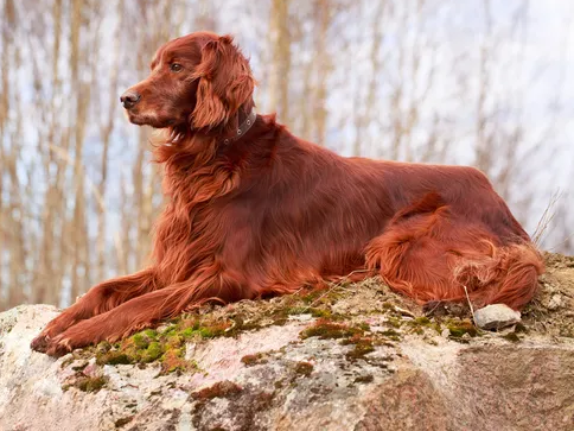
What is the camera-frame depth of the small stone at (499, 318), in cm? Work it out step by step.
Edge pixels: (473, 319), (521, 314)
Real size across the view ≈ 23.3 cm
Size in pixels = √((521 - 473)² + (319 - 314)²) = 48 px
Focal length ≈ 710 px
Distance = focal length × real size / size in pixels = 710 × 23.3 / 48 = 344.6 cm
